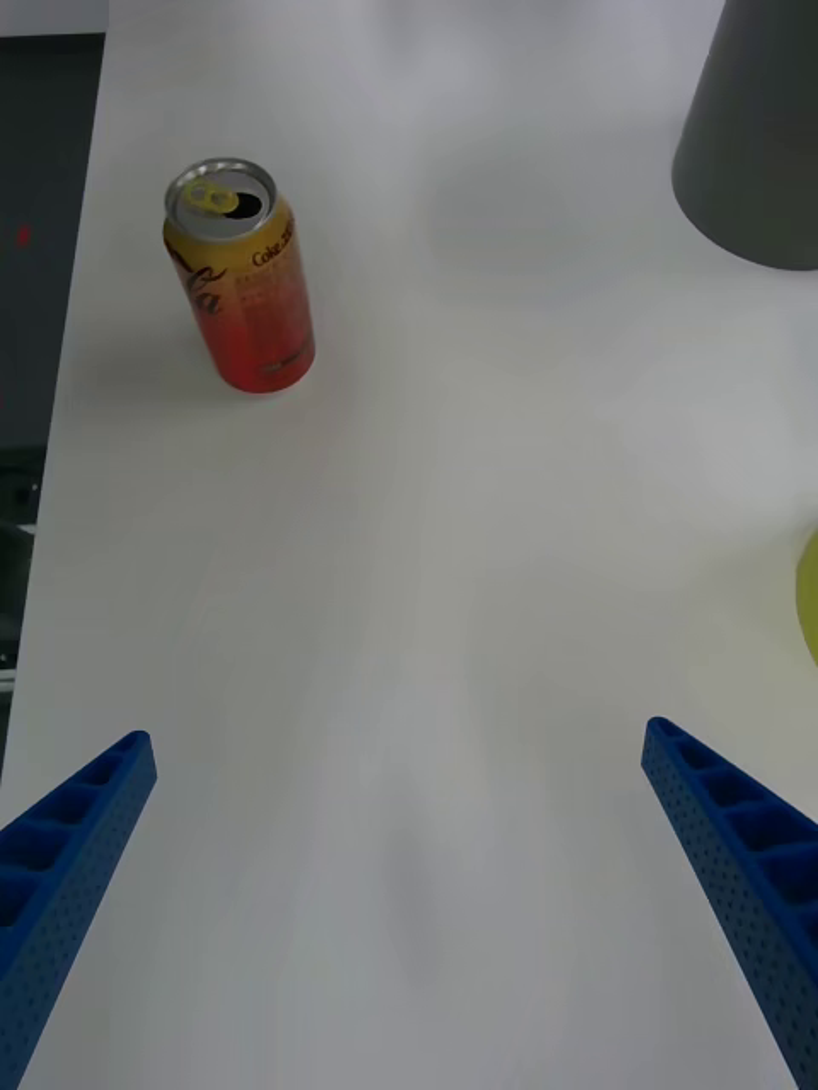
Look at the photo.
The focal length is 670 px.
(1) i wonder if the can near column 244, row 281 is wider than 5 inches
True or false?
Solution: False.
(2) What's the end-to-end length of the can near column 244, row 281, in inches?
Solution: 5.1 inches.
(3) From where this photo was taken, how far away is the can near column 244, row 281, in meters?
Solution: 0.330 meters.
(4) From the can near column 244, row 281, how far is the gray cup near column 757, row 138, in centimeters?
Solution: 33.0 centimeters.
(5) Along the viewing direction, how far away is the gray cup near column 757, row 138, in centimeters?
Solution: 40.8 centimeters.
